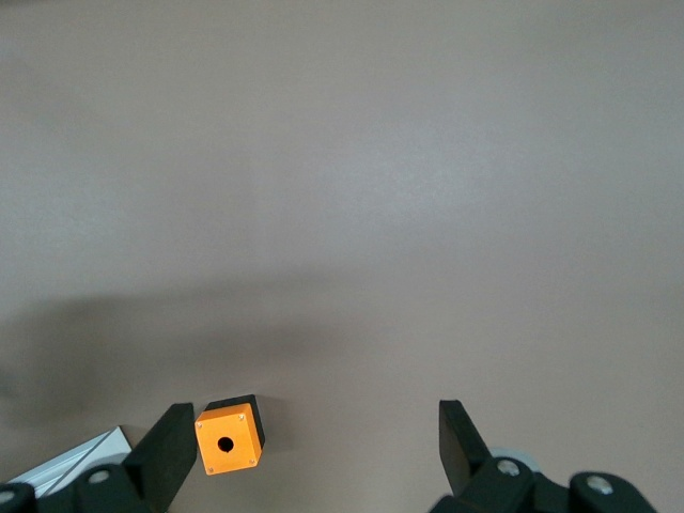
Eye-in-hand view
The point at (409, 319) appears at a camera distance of 24 inches.
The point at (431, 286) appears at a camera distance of 24 inches.
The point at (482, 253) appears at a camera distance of 23 inches.
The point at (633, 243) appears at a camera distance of 23 inches.
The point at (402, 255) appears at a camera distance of 23 inches.
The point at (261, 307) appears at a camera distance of 24 inches.
